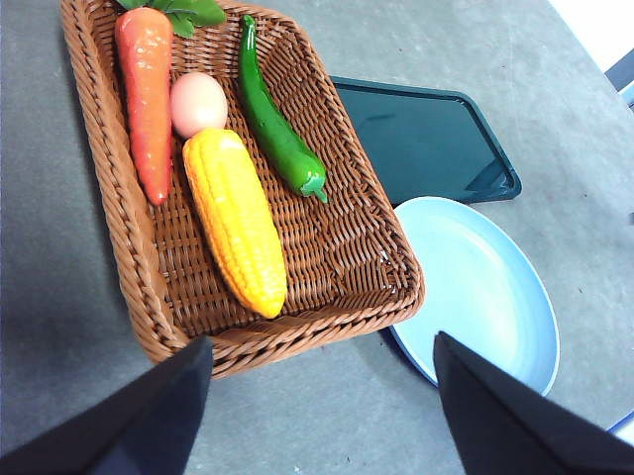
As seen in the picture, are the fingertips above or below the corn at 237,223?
Below
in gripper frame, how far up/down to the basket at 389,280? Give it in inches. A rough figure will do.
3 inches down
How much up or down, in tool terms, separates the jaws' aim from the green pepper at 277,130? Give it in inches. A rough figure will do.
1 inch up
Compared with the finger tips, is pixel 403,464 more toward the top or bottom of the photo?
Bottom
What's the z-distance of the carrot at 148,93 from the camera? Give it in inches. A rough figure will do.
Roughly 12 inches
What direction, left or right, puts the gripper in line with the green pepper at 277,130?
Left
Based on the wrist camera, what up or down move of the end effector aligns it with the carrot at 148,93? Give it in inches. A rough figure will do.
2 inches up
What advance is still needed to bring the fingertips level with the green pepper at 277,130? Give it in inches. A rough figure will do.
Roughly 11 inches
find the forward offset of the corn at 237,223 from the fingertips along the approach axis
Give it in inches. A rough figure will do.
Roughly 7 inches
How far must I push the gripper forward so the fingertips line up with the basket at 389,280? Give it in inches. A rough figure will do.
Roughly 8 inches
